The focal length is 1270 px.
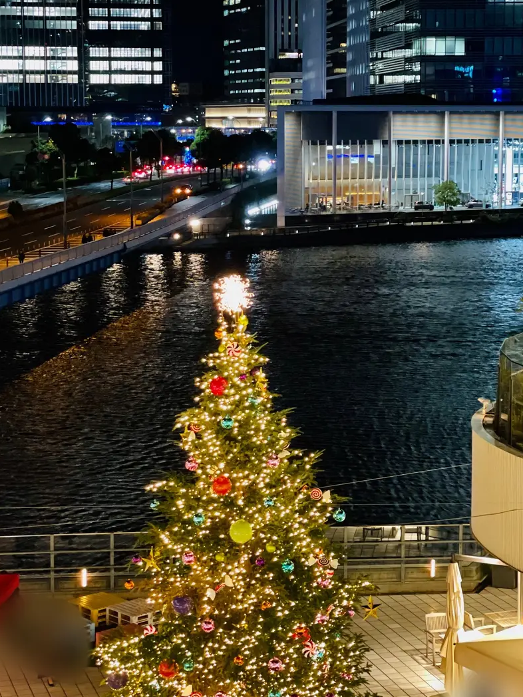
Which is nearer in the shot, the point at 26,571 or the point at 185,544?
the point at 185,544

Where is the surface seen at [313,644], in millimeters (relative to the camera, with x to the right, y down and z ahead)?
(484, 2744, 11857)

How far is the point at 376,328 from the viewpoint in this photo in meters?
67.3

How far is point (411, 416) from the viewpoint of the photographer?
4797cm

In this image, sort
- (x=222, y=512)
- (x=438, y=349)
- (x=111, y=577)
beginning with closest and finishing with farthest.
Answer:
1. (x=222, y=512)
2. (x=111, y=577)
3. (x=438, y=349)

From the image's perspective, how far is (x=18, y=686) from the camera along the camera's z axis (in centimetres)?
1628

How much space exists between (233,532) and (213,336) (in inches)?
2046

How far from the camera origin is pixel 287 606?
38.8ft

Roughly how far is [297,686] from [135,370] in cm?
4518

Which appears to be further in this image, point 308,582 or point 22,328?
point 22,328

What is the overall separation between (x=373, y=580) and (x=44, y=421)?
28952 millimetres

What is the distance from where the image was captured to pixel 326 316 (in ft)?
230

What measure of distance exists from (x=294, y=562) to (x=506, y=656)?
268 centimetres

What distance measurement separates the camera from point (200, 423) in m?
12.0

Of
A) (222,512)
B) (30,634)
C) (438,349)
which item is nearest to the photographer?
(222,512)

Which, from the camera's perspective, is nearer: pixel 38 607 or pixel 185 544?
pixel 185 544

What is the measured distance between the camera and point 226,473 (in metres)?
11.9

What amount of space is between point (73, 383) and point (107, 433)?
9372 millimetres

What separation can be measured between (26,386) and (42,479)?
47.7 ft

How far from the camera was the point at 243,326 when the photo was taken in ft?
39.6

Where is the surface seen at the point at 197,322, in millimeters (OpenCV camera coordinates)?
(-3425, -1381, 68483)

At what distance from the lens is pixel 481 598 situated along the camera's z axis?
19653 millimetres

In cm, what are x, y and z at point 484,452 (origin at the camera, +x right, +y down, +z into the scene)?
(258, 120, 1475)
